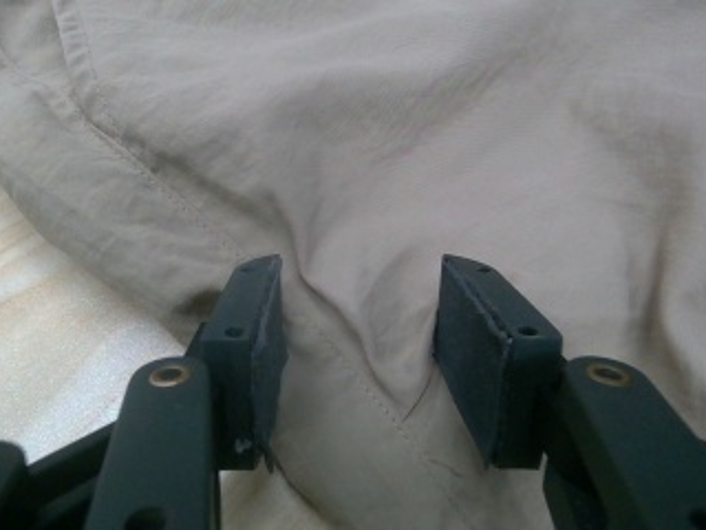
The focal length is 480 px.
Point x=563, y=124 or point x=98, y=389: which one is nearer the camera?
Point x=98, y=389.
how far is point x=468, y=232 from point x=294, y=171 in real life
Approx. 0.045m.
How far into the scene is point x=526, y=274, counting from the camera?
Approx. 0.115m.
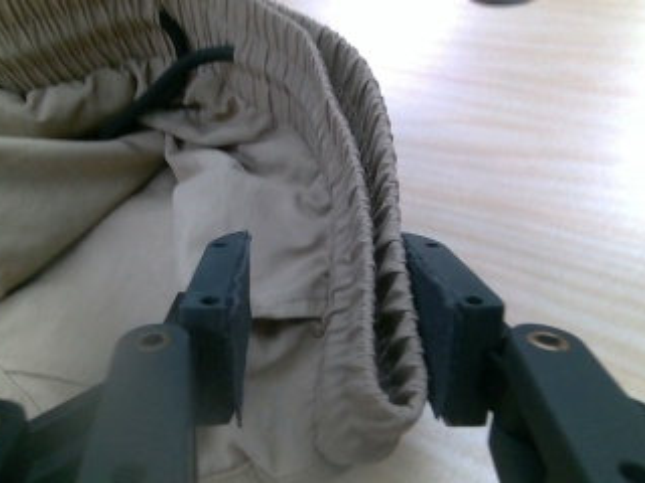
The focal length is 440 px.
how far is point x=573, y=234 from point x=541, y=73 in real life
Approx. 0.111m.
How far into the scene is point x=69, y=292, counting from the camera?
Approx. 0.188m.
